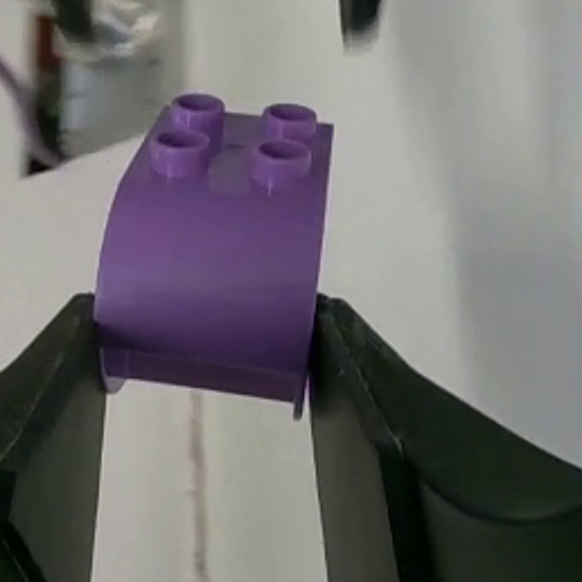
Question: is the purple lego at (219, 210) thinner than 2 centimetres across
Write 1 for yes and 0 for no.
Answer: 0

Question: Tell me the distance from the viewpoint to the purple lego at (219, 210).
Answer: 133 millimetres.

